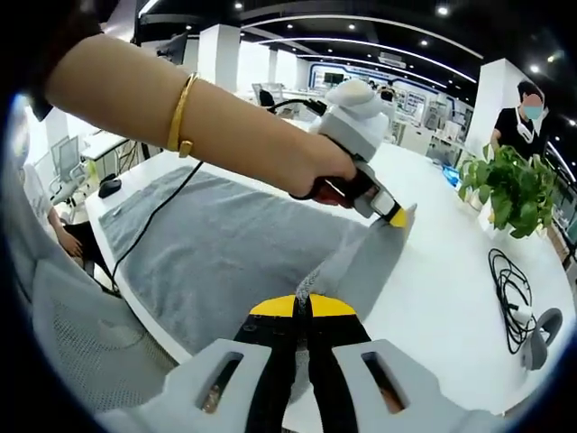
- Depth reading at the spot at pixel (315, 241)? Give it in inches.
- 12.8in
- Depth reading at the spot at pixel (337, 147)? Give it in inches.
- 6.7in
- Depth reading at the spot at pixel (408, 288)? Give it in inches.
- 10.0in
- Depth reading at the spot at pixel (439, 279)? Give it in inches.
- 10.4in
- Depth reading at the spot at pixel (430, 83)? Give it in inches.
- 176.5in
- Depth reading at the spot at pixel (436, 257)? Give it in inches.
- 12.0in
- If I'm looking through this camera, how far away is the spot at pixel (439, 234)? Give it in inches.
- 14.4in
